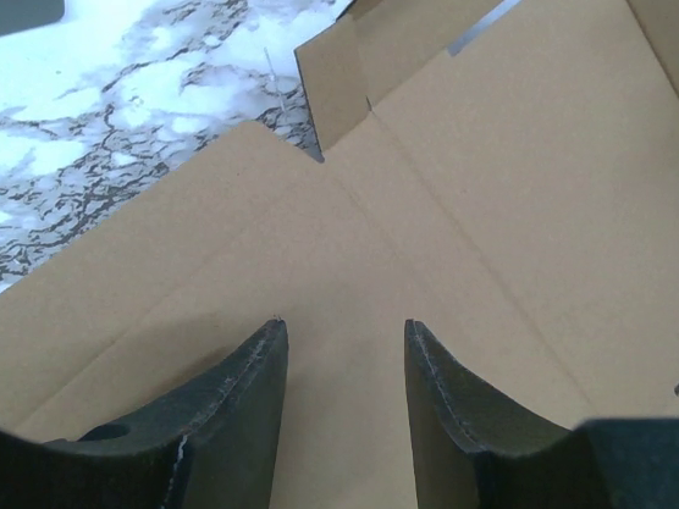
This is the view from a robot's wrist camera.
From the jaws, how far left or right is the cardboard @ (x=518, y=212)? 6.9 cm right
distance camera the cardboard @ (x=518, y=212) About 21.9 cm
